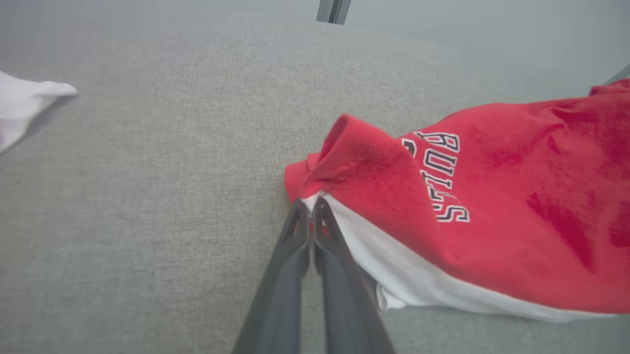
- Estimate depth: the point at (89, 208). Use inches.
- Approximately 4.4 in.
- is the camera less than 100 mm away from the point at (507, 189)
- nope
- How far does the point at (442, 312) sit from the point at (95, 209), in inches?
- The distance is about 7.2 in.
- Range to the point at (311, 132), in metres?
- Estimated at 0.167 m.
